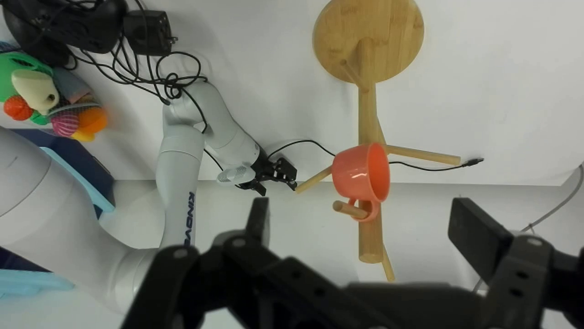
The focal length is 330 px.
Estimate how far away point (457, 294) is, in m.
0.093
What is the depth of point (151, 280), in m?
0.096
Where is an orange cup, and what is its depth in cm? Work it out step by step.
Pixel: (359, 163)
Edges: (355, 146), (371, 219)
Size in pixels = √((371 − 355)² + (219 − 146)²) = 75 px
Actual size ≈ 6.9 cm
Depth = focal length × actual size ÷ size in pixels = 330 × 6.9 ÷ 75 = 30.4 cm
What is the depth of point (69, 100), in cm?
60.1
